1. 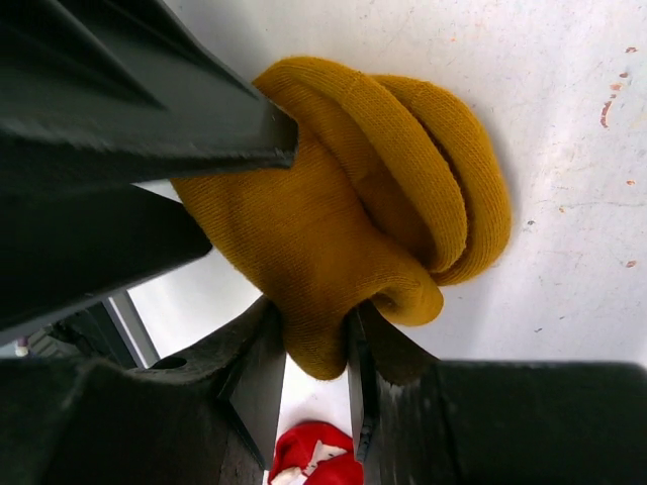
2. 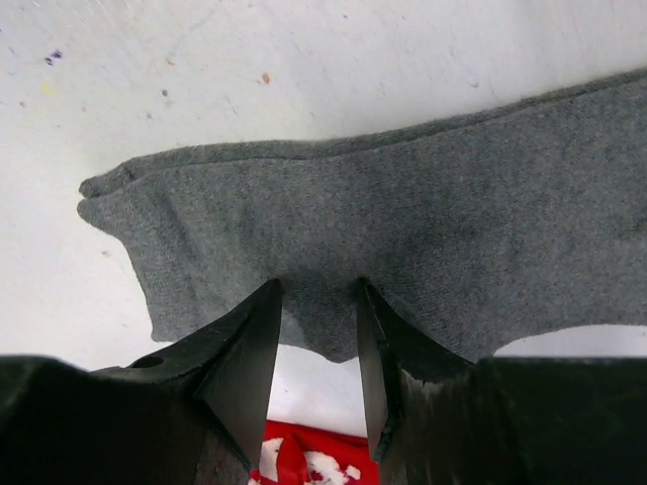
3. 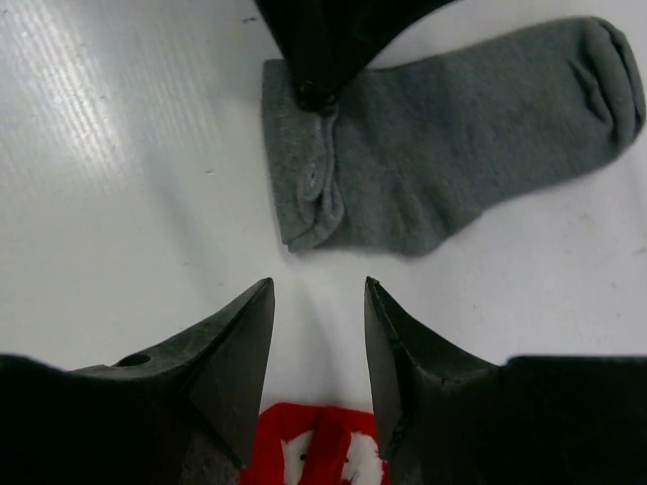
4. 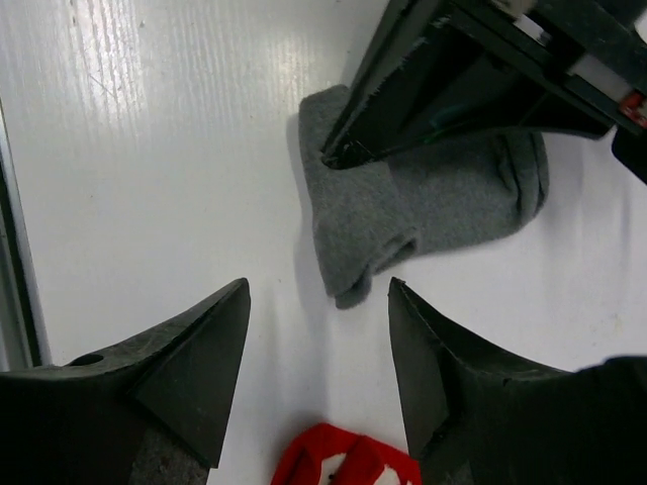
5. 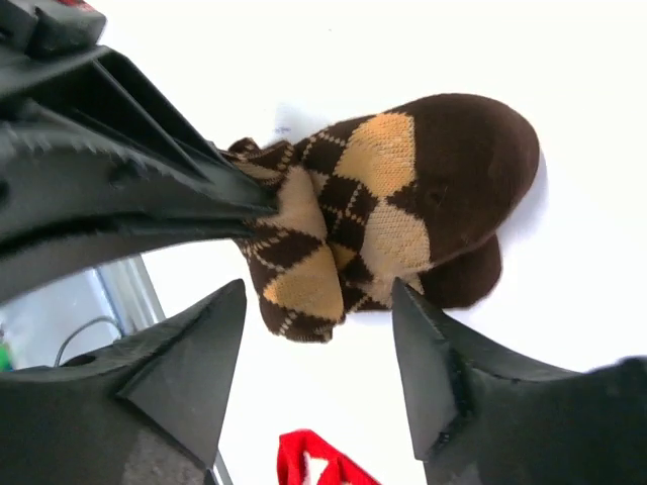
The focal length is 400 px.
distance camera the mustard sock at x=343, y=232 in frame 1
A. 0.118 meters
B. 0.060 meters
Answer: A
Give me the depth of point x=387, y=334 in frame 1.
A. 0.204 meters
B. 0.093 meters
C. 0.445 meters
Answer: B
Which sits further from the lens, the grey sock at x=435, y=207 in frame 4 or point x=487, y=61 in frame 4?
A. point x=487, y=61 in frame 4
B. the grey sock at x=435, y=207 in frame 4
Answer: B
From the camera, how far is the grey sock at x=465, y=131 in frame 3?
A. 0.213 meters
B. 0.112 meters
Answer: A
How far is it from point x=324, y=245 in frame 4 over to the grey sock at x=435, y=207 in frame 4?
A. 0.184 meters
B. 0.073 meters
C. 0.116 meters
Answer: B
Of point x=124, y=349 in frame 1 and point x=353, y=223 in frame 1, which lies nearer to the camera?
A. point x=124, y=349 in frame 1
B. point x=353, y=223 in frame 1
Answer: B
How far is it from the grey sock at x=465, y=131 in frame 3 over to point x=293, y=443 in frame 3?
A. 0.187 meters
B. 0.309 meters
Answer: A
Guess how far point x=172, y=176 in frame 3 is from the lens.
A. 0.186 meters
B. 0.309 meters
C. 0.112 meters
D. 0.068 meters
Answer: A
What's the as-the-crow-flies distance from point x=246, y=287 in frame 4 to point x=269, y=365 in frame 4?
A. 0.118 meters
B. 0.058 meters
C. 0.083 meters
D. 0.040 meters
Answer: C
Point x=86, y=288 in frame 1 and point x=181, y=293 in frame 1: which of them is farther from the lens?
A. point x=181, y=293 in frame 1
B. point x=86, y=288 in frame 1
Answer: A
